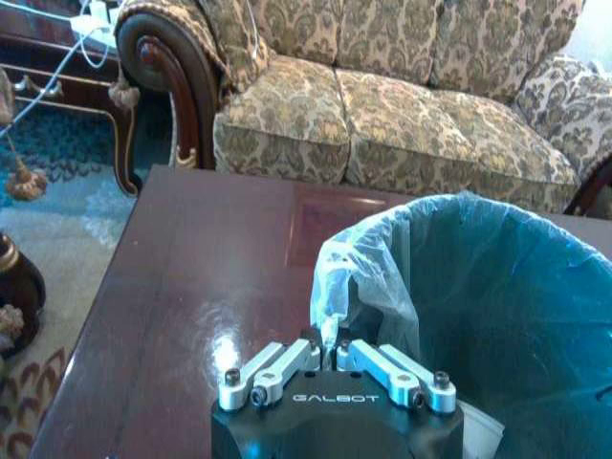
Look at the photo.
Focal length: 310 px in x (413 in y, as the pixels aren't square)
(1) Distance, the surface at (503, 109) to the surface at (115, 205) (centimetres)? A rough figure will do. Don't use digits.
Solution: one hundred ninety-five centimetres
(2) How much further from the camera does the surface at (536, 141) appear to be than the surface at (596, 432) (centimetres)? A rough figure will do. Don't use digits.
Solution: one hundred twenty-one centimetres
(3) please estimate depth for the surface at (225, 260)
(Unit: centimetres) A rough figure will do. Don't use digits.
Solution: sixty-three centimetres
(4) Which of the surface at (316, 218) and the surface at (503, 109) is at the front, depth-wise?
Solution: the surface at (316, 218)
